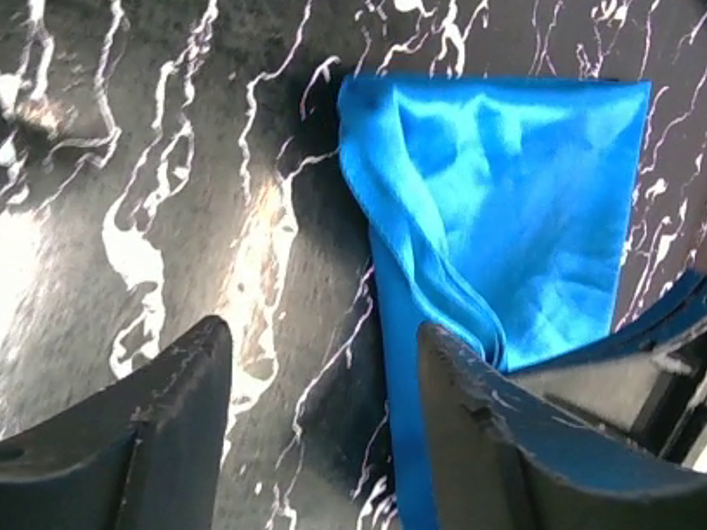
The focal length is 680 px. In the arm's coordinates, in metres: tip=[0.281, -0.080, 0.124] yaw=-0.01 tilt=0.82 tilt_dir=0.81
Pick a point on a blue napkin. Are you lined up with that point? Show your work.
Blue napkin: at (491, 184)
Going straight down, the gripper lands at: (138, 220)
Offset right in the picture ≈ 0.172 m
Offset up in the picture ≈ -0.005 m (measured parallel to the ground, though from here the point appears above the landing spot)
Picture right, in the arm's axes = (cos(yaw), sin(yaw)) = (cos(-0.01), sin(-0.01)) = (1.000, -0.010)
Picture up, in the arm's axes = (-sin(yaw), cos(yaw)) = (0.010, 1.000)
Move = offset right × picture right + offset up × picture up = 0.172 × (1.000, -0.010) + (-0.005) × (0.010, 1.000) = (0.172, -0.007) m
Target = tip + move = (0.281, -0.080) + (0.172, -0.007) = (0.453, -0.087) m
Distance to move = √(0.172² + (-0.007)²) = 0.172 m
Lined up (within 0.02 m)? 0.172 ≥ 0.02, so no
